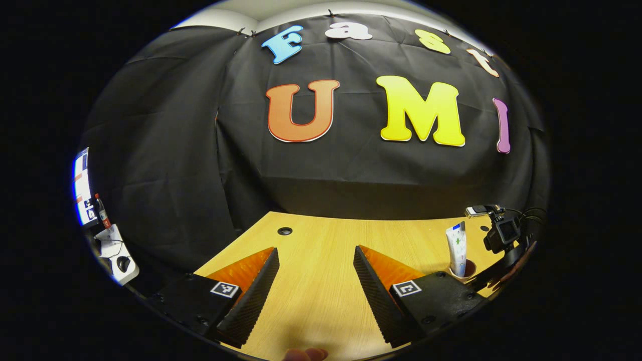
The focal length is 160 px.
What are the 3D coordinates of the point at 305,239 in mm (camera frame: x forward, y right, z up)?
(424, -44, -184)

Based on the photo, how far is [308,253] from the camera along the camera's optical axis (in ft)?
1.189

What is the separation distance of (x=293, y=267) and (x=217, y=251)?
497mm

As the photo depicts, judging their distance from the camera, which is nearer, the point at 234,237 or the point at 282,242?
the point at 282,242

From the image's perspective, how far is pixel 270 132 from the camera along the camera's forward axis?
571 millimetres

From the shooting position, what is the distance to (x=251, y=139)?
22.13 inches

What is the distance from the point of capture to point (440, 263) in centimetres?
26.0

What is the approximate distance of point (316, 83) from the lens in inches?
20.39

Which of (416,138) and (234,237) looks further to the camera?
(234,237)

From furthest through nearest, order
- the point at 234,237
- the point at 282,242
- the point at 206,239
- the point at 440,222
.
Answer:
the point at 234,237 → the point at 206,239 → the point at 440,222 → the point at 282,242

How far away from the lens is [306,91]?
1.748 ft

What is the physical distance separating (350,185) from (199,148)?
59.3 cm

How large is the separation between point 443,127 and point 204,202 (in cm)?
97.0

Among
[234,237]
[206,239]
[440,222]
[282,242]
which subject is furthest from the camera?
[234,237]

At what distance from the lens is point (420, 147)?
0.470 metres

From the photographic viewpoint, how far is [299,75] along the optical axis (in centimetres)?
52.2

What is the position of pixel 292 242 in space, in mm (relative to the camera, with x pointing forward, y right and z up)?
(408, -77, -189)

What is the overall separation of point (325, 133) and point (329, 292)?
54.0 centimetres

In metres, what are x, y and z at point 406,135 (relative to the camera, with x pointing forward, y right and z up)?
(0.479, 0.301, 0.189)

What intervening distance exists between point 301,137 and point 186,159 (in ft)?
1.509

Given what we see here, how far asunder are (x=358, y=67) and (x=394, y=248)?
0.732m

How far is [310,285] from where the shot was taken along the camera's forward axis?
0.848ft

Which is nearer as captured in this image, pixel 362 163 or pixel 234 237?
pixel 362 163
